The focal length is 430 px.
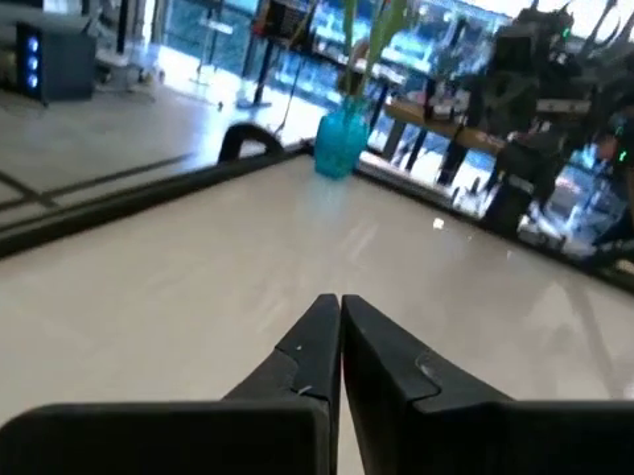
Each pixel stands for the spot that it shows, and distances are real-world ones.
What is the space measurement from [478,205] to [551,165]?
14.7cm

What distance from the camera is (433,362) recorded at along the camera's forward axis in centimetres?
7.0

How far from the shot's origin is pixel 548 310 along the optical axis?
0.522 m

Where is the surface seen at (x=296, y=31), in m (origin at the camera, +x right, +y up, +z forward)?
(-0.199, 1.968, 4.072)

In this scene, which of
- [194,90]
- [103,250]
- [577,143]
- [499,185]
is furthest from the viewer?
[194,90]

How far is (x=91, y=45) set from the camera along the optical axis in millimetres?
3139

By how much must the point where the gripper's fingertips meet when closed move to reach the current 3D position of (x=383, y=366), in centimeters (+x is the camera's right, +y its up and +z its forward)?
(0.5, 0.0, -4.2)

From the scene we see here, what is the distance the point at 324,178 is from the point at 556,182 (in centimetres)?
36.6

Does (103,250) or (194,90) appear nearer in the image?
(103,250)

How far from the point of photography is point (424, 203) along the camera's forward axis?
2.428ft

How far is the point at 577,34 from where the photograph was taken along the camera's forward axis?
49.6 cm

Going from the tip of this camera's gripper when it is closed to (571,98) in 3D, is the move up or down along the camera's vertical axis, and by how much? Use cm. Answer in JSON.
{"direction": "up", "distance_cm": 17.1}

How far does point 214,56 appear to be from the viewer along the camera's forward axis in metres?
5.049

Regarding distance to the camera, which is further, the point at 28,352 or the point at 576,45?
the point at 576,45

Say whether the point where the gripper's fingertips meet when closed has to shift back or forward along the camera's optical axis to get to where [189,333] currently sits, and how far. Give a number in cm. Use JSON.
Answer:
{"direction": "forward", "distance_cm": 19.4}

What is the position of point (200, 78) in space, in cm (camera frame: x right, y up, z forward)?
(-131.7, 178.8, 476.1)

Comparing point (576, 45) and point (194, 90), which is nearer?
point (576, 45)

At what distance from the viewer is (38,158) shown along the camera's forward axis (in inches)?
87.75

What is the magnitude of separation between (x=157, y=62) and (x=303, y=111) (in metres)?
1.771

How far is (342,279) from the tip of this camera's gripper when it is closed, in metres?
0.328

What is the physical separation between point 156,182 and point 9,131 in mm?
2570

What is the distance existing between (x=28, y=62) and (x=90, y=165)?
1.196m

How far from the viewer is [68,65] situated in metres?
3.021

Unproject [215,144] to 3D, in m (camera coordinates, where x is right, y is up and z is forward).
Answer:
(-0.795, 0.730, 3.334)

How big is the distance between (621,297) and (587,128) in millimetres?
302

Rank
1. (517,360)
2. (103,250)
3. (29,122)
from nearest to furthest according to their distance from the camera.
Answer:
1. (103,250)
2. (517,360)
3. (29,122)

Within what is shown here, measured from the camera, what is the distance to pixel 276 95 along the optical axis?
15.442 ft
